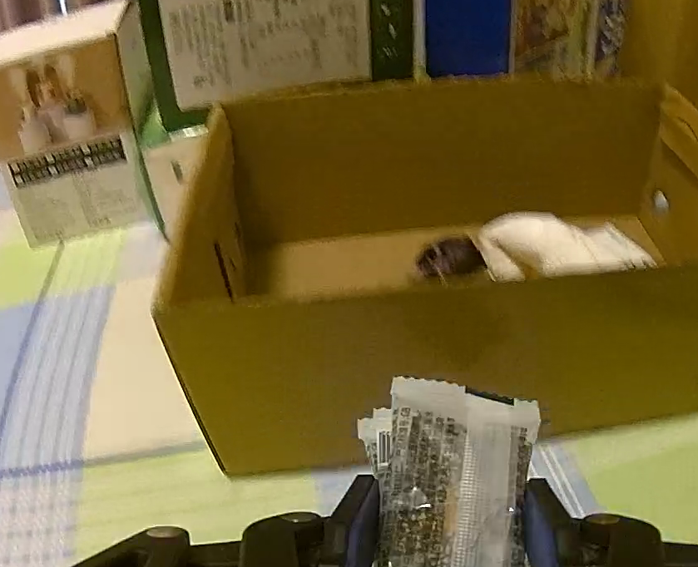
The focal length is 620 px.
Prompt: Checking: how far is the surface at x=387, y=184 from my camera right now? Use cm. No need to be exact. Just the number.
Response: 47

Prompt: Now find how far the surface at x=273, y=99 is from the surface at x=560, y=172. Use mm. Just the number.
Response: 227

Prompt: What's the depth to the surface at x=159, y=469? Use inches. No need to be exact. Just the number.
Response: 14

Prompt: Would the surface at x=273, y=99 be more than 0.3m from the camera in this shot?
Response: yes

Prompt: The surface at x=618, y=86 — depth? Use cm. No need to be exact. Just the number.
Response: 41

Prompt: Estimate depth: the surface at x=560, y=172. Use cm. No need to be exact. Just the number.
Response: 46

